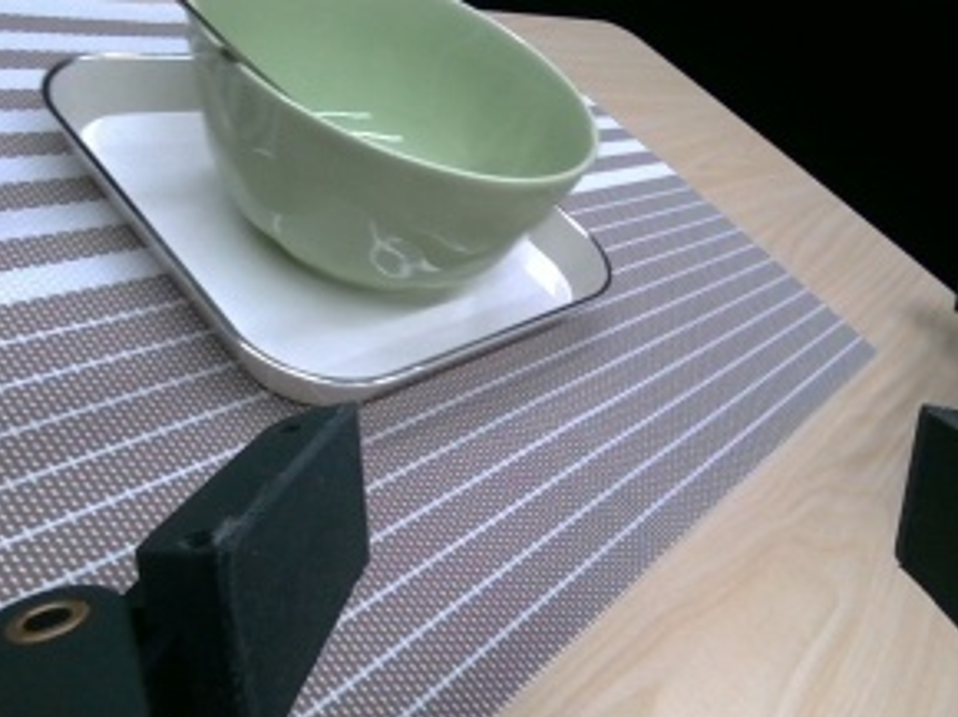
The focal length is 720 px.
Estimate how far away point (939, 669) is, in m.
0.24
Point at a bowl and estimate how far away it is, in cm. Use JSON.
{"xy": [404, 127], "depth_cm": 27.5}
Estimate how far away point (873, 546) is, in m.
0.27
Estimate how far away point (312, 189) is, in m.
0.18
